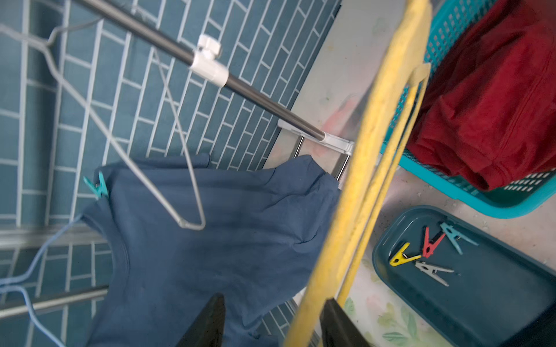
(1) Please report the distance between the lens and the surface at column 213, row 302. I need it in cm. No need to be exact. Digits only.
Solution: 9
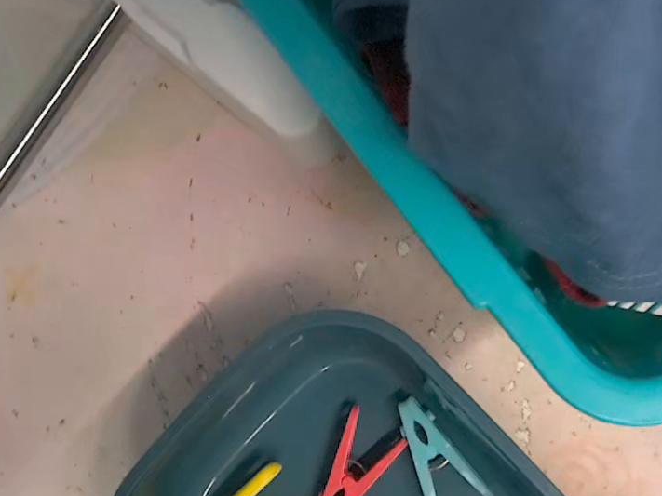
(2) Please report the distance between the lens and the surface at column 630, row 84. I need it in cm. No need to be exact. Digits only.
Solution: 12
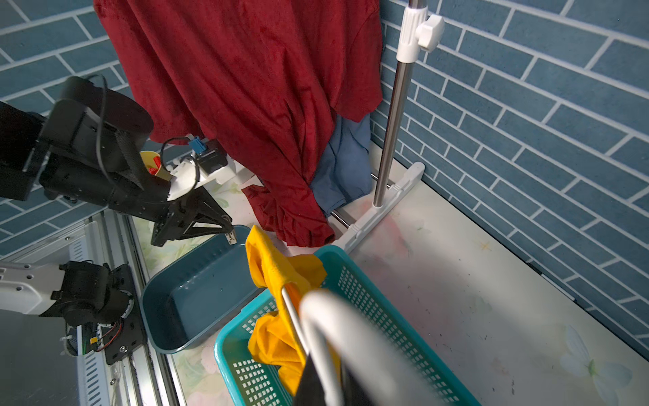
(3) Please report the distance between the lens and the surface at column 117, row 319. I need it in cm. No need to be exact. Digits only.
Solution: 47
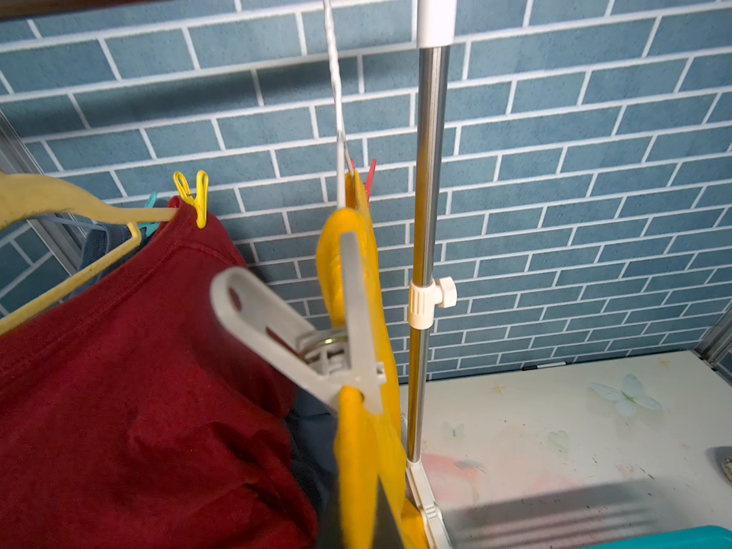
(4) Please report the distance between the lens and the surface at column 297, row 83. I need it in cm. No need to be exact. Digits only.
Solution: 38
